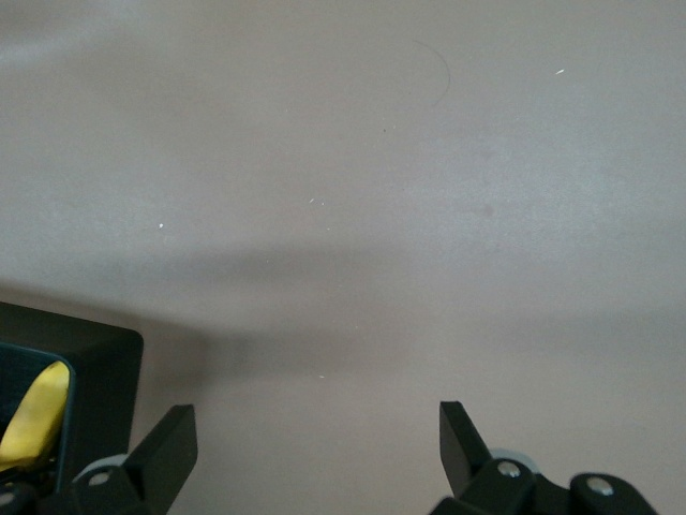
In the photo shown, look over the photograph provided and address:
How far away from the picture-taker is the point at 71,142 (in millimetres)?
373

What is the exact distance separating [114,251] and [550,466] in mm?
432

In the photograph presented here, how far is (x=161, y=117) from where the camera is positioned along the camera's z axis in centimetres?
36.5

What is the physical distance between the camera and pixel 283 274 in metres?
0.365

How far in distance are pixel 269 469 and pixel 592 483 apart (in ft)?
1.115

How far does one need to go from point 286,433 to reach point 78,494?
0.969 feet

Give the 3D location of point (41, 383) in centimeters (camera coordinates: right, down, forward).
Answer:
(-25.1, 10.2, 33.8)

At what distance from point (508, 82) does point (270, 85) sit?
0.199 meters

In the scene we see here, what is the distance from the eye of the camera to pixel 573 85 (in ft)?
1.099

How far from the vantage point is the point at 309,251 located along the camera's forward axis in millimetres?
362

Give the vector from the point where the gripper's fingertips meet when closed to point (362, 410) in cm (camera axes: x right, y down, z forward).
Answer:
(2.6, 7.4, 20.3)

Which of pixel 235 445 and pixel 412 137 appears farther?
pixel 235 445

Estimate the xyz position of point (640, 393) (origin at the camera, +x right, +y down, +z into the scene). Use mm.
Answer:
(249, 113, 347)

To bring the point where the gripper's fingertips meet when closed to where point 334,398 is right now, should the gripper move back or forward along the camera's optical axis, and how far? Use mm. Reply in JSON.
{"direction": "forward", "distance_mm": 205}

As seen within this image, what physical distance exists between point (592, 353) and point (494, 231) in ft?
0.435

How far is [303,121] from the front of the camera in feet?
1.164

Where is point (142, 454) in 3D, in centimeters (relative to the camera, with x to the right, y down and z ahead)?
(-5.7, 5.5, 11.6)

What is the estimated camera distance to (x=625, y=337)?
1.131 feet

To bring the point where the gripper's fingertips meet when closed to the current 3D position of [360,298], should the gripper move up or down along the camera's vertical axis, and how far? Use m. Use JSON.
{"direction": "up", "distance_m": 0.025}

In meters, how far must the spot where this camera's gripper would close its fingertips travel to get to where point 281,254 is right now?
0.215

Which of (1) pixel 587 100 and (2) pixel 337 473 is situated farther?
(2) pixel 337 473

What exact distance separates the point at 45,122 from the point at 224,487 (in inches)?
14.69

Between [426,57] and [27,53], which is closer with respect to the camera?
[426,57]

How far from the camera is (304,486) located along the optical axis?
0.376 metres

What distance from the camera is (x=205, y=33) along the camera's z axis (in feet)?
1.171
